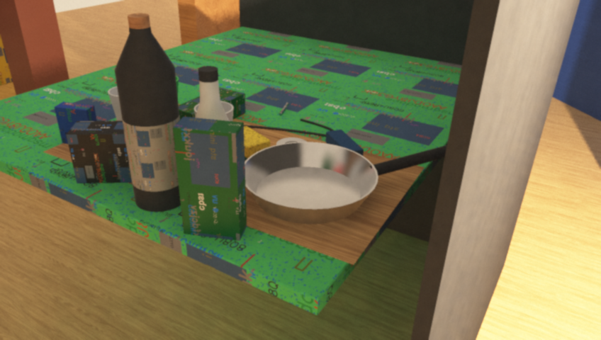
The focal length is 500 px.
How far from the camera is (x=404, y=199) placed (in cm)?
91.2

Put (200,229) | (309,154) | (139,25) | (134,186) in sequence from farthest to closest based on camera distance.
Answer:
(309,154) > (134,186) > (200,229) > (139,25)

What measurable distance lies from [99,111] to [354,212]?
71.0cm

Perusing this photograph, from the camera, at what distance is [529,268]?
183.8cm

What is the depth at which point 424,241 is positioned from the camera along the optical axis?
6.448 feet

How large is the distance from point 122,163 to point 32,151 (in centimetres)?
25.4

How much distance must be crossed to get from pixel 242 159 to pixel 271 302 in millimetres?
1023

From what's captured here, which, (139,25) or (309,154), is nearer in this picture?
(139,25)

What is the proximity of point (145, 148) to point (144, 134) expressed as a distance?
2.4cm

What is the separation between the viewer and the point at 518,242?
6.488ft

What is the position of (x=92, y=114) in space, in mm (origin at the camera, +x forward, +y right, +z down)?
(1018, -424, -113)

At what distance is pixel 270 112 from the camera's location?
122.8 centimetres

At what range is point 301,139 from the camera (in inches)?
41.41

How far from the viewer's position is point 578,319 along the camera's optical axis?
162.2 cm

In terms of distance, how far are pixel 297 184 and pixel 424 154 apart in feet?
0.783

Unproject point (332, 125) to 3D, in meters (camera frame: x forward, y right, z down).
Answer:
(1.166, 0.075, -0.103)

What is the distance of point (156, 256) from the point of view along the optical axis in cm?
184.2

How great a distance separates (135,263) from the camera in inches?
71.17

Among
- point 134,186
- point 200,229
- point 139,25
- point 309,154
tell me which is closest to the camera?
point 139,25

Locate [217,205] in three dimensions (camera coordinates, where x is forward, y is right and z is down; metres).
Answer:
(0.745, -0.124, 0.053)

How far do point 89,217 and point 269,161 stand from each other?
4.528 ft

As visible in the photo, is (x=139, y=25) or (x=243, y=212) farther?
(x=243, y=212)
